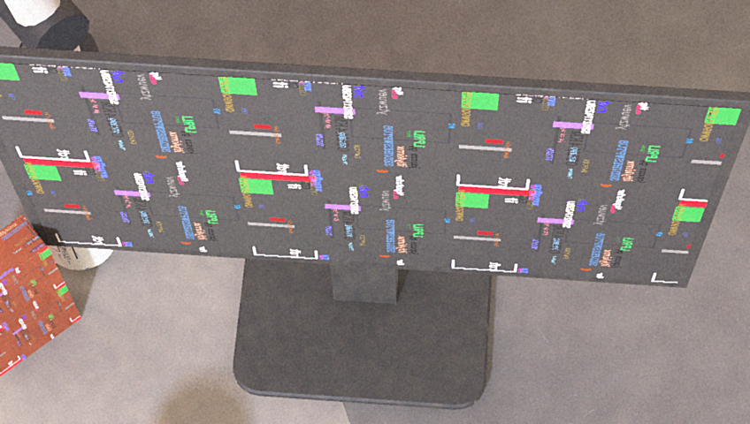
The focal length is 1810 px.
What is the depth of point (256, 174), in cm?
134.5
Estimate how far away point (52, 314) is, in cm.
155.9
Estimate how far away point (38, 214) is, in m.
1.45
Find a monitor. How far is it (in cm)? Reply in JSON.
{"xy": [366, 198], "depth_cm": 136.8}
